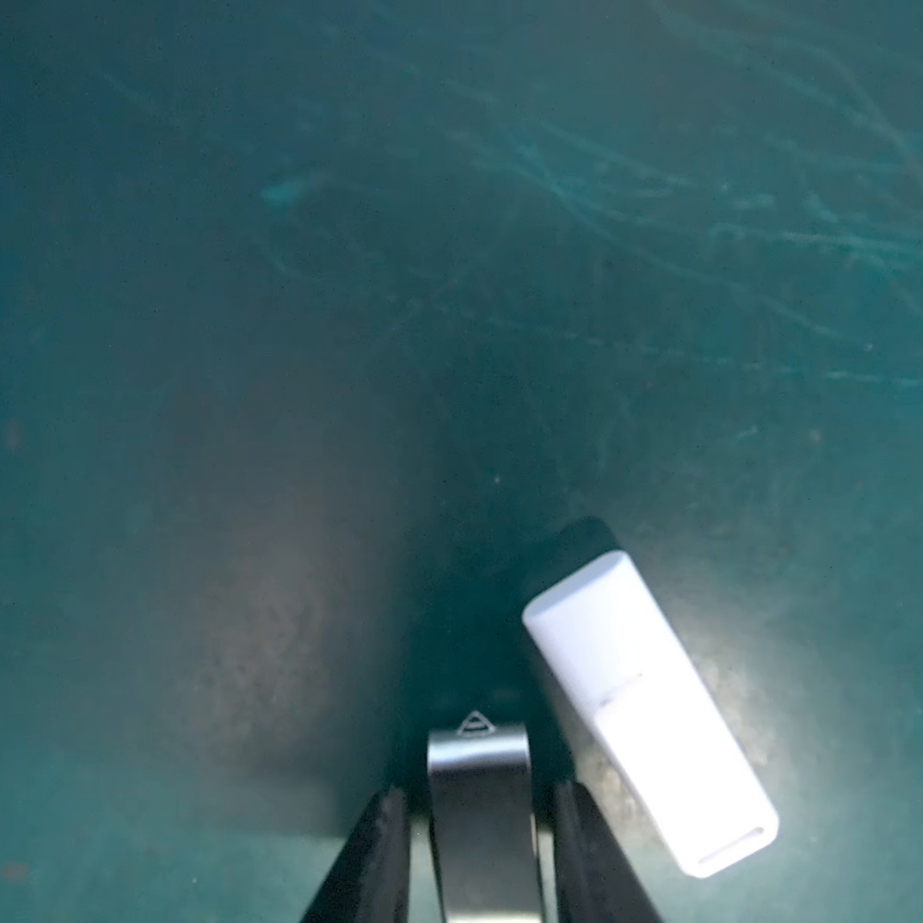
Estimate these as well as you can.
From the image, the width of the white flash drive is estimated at 19 mm.
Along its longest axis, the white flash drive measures 58 mm.
